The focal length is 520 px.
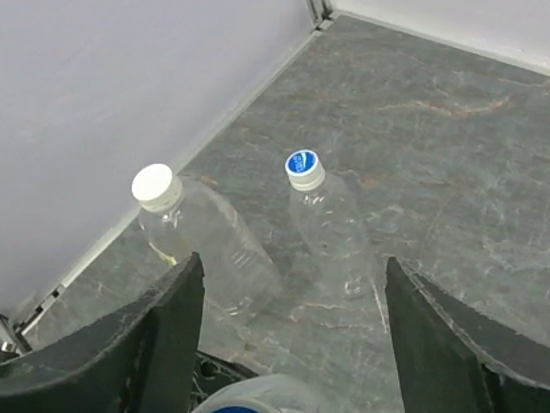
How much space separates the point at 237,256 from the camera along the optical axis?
536 mm

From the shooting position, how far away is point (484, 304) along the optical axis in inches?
21.12

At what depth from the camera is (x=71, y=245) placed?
0.805 meters

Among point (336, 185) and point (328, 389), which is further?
point (328, 389)

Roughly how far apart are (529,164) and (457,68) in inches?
7.80

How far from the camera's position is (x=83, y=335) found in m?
0.094

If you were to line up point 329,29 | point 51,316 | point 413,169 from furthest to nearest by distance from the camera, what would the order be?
point 329,29
point 51,316
point 413,169

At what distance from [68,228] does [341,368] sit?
467 mm

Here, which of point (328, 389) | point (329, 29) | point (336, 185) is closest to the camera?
point (336, 185)

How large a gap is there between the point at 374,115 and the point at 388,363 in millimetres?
353

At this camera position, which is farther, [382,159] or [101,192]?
[101,192]

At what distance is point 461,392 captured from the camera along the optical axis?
0.266 ft

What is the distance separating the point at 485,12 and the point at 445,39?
7.9cm

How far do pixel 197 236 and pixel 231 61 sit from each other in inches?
18.06

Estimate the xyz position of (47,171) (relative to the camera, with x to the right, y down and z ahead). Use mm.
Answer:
(-311, -49, 725)

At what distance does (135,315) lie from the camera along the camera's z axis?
0.339 ft

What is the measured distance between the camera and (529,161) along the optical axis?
610 millimetres

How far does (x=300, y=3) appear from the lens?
0.914m

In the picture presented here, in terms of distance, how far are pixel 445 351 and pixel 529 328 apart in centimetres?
48.4

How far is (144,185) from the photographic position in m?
0.461

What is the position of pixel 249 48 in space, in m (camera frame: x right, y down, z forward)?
(-0.042, -0.267, 0.880)

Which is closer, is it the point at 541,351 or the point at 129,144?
the point at 541,351

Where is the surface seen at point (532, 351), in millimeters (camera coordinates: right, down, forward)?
(41, 23, 81)
